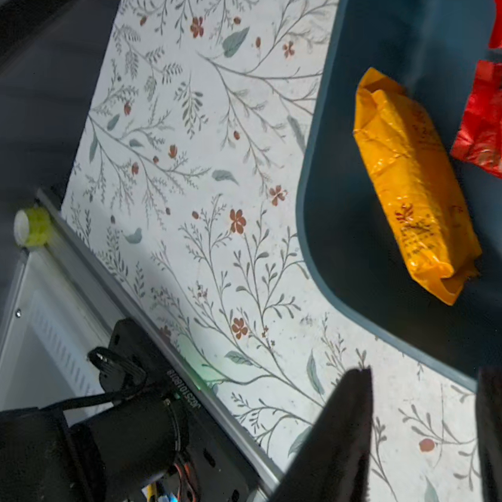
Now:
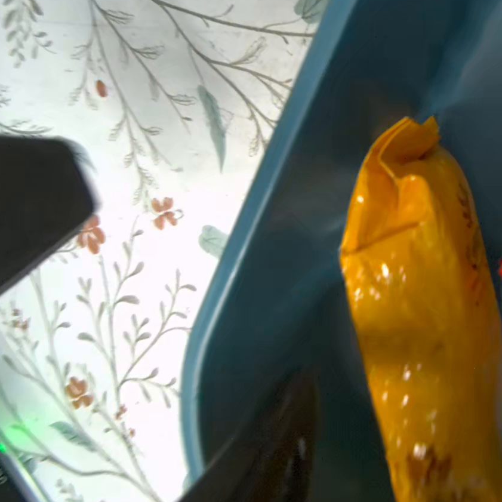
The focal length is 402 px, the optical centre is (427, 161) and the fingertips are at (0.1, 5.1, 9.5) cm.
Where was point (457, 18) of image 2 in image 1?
[404, 31]
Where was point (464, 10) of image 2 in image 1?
[408, 28]
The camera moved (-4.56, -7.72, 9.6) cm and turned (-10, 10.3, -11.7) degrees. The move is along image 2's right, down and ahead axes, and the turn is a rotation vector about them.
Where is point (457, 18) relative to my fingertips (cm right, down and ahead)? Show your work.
Match in image 1: (404, 31)
Lens distortion: small
With the camera's turn undone = (404, 31) rotated by (10, -10.3, 11.7) degrees = (363, -66)
Disparity in x = 363 - 457 = -94 px
Pixels from centre = 363 - 427 = -64 px
Depth = (focal length × move right - pixels from centre × move ahead) / disparity = (402 × (-4.56) - (-64) × 9.6) / (-94) = (-1833.12 - (-614.4)) / (-94) = -1218.72 / (-94) = 13.0 cm
Right of the camera ≈ 1.0 cm
Down from the camera ≈ -4.3 cm
From the fingertips = (right, down, depth) - fingertips = (1.0, -4.3, 13.0) - (0.1, 5.1, 9.5) = (0.9, -9.4, 3.5) cm
Between the fingers? no
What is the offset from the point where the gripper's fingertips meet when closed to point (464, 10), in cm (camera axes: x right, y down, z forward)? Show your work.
Match in image 1: (408, 28)
Lens distortion: small
With the camera's turn undone = (408, 28) rotated by (10, -10.3, 11.7) degrees = (368, -68)
Disparity in x = 368 - 464 = -96 px
Pixels from centre = 368 - 427 = -59 px
Depth = (focal length × move right - pixels from centre × move ahead) / disparity = (402 × (-4.56) - (-59) × 9.6) / (-96) = (-1833.12 - (-566.4)) / (-96) = -1266.72 / (-96) = 13.2 cm
Right of the camera ≈ 1.2 cm
Down from the camera ≈ -4.6 cm
From the fingertips = (right, down, depth) - fingertips = (1.2, -4.6, 13.2) - (0.1, 5.1, 9.5) = (1.1, -9.7, 3.7) cm
Between the fingers? no
